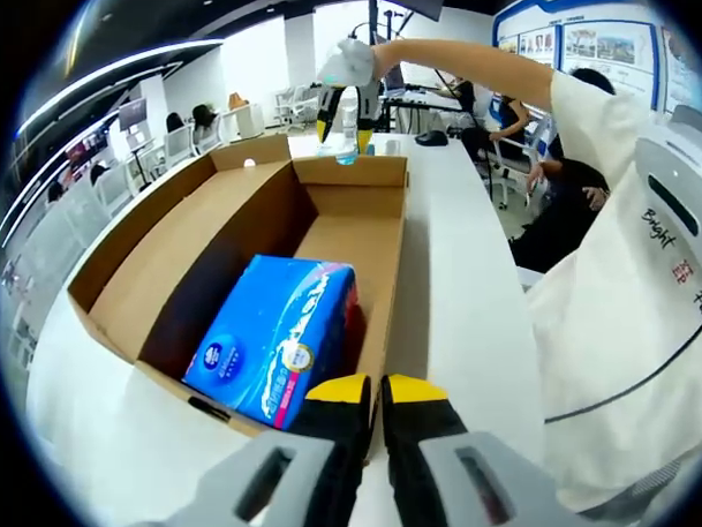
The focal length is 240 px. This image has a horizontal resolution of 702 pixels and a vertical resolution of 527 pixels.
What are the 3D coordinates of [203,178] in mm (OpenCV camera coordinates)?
(-232, -133, 311)

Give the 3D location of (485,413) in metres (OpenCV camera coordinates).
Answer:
(0.107, 0.122, 0.147)

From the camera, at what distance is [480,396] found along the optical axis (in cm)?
15.9

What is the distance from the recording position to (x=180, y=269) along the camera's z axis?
0.160 m

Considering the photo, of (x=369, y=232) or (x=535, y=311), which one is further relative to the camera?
(x=369, y=232)

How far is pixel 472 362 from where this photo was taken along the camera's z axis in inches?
7.16

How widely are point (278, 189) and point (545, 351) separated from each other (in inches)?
13.72

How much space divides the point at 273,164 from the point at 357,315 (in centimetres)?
22.5

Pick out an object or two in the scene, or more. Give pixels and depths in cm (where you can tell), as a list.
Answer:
- blue soft pack (273,336): 15.1 cm
- open cardboard shoe box (158,266)

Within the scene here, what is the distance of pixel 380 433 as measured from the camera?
0.148 m

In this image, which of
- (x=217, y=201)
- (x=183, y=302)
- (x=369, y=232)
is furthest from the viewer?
(x=369, y=232)

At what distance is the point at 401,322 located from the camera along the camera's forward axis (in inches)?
8.74

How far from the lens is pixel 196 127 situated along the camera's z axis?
2.351 meters

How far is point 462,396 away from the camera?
0.531ft

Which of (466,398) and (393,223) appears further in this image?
(393,223)

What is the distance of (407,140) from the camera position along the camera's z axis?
634mm

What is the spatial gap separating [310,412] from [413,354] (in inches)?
5.59

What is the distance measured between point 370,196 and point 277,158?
141 millimetres
